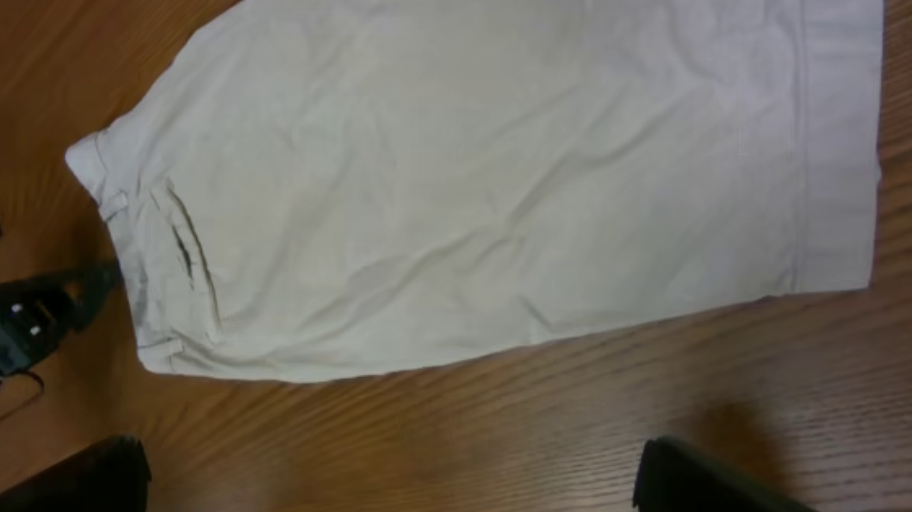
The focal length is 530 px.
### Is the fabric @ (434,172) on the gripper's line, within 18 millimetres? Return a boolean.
false

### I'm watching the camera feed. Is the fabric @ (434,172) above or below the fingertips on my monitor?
above

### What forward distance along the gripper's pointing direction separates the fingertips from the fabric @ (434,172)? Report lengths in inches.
10.9 inches

